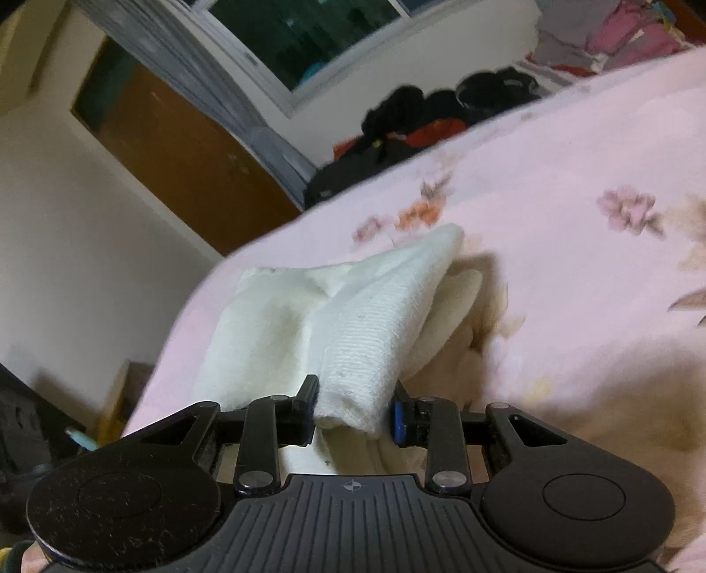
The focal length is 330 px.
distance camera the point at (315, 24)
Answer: 1.320 m
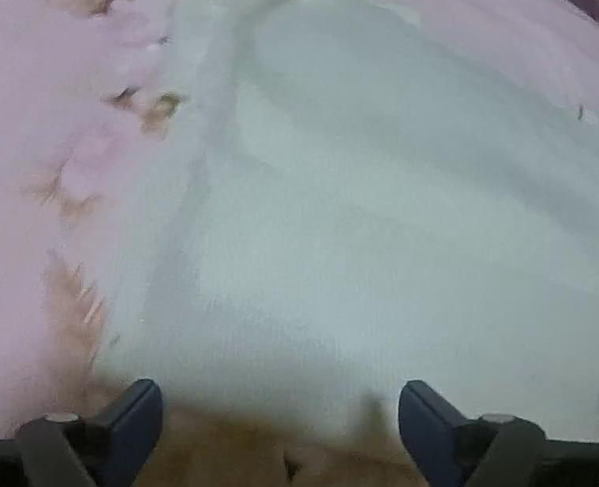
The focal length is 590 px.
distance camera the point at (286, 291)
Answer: 0.209 m
